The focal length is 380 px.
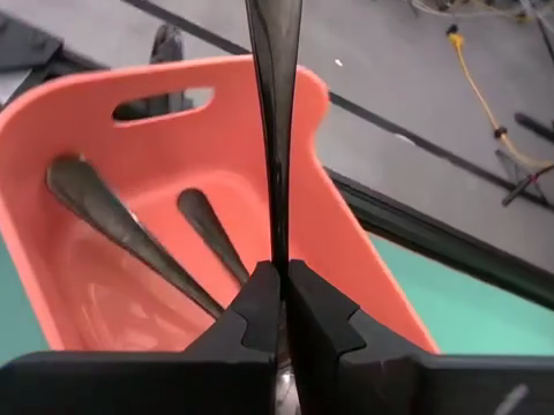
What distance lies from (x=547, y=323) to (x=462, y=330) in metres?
0.094

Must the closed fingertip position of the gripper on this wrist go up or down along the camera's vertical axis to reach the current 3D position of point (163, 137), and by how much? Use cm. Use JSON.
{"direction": "up", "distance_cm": 5.4}

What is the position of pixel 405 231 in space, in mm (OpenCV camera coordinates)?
(86, 16, 262)

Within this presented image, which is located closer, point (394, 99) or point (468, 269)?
point (468, 269)

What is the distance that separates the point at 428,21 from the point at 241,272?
9.597 feet

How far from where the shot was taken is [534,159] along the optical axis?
2.375m

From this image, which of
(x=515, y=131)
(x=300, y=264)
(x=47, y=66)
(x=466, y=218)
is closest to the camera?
(x=300, y=264)

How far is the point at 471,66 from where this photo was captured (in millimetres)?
2580

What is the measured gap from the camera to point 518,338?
0.926 feet

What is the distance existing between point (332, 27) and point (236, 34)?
0.698m

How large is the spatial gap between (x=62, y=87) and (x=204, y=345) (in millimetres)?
108

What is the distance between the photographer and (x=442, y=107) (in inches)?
85.78

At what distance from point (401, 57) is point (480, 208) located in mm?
973

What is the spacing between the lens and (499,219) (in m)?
1.931

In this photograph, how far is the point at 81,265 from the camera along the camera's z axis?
0.538 ft

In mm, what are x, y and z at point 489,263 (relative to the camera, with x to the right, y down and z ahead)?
(155, 41, 286)

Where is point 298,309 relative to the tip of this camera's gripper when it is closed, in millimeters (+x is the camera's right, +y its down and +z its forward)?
(4, 2, -28)

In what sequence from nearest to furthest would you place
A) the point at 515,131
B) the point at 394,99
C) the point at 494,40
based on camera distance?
the point at 394,99, the point at 515,131, the point at 494,40

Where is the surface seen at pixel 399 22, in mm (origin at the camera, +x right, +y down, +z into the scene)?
(763, -1162, 2418)

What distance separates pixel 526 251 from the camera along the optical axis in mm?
1908

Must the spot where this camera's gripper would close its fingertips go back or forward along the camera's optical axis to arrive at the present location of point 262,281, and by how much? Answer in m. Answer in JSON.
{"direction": "back", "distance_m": 0.022}

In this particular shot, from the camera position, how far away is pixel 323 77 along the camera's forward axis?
5.929 feet

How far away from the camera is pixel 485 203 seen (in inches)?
76.29

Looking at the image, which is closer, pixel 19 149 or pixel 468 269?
pixel 19 149

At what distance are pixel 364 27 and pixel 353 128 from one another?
0.832 meters

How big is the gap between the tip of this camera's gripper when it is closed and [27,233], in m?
0.090

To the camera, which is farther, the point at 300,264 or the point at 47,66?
the point at 47,66
